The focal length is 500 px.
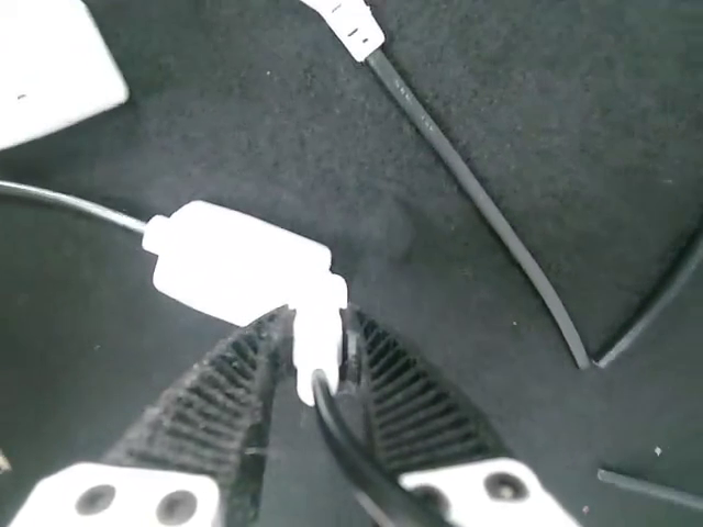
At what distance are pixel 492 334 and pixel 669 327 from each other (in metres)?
0.059

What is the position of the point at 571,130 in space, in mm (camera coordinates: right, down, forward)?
(66, -37, 146)

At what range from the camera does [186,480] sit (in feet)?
0.252

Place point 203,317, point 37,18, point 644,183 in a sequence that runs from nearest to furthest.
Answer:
point 37,18 < point 644,183 < point 203,317

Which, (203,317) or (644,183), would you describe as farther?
(203,317)

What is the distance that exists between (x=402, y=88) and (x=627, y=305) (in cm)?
10.3

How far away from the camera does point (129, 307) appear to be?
6.84 inches

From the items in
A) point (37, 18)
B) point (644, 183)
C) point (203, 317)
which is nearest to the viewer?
point (37, 18)

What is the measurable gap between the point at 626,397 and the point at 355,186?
0.407 feet

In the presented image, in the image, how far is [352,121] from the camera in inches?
5.80

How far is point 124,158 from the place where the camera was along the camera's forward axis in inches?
6.07

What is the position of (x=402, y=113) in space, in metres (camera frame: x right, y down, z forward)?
(0.017, -0.042, 0.146)

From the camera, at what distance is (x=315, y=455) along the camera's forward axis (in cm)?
19.5

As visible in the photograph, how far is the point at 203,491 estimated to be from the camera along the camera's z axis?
0.075 m

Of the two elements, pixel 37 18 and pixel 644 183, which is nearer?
pixel 37 18

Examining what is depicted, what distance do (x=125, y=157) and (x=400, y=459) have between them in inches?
4.83

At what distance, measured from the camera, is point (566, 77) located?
14.1cm

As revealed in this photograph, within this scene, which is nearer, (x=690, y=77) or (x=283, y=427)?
(x=690, y=77)

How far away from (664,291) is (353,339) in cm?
11.2

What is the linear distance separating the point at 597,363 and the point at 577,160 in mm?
73

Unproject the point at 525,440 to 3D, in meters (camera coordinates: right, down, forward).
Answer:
(0.068, 0.069, 0.188)

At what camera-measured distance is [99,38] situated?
13.7cm

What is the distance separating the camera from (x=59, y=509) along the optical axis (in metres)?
0.071
